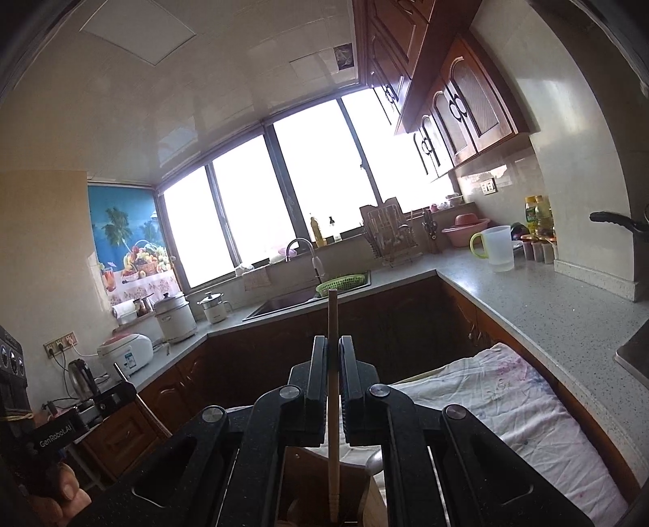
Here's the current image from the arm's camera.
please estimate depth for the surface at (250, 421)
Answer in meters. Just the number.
0.062

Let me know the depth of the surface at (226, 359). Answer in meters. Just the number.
1.475

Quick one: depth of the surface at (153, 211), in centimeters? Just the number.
199.0

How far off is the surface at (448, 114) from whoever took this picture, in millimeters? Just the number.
875

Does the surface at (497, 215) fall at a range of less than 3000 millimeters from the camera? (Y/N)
Y

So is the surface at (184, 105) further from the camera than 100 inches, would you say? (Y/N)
N

